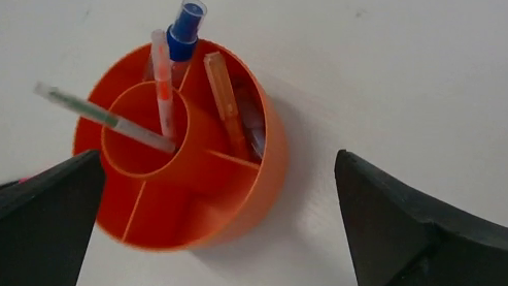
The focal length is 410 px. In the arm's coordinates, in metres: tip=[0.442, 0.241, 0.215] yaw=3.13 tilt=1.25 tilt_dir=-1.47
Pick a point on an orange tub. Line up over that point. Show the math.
Orange tub: at (179, 199)
Where the gripper would land: (304, 214)
Offset right in the image ≈ -0.091 m
Offset up in the image ≈ 0.010 m
Image right, in the arm's axes = (cos(yaw), sin(yaw)) = (cos(3.13), sin(3.13)) = (-1.000, 0.012)
Image up, in the arm's axes = (-sin(yaw), cos(yaw)) = (-0.012, -1.000)
Move = offset right * image right + offset up * image up = -0.091 * (-1.000, 0.012) + 0.010 * (-0.012, -1.000) = (0.091, -0.011) m
Target = tip + move = (0.442, 0.241) + (0.091, -0.011) = (0.533, 0.230) m
Length of the move = sqrt(0.091^2 + (-0.011)^2) = 0.092 m
Already lined up (within 0.02 m)? 0.092 >= 0.02, so no
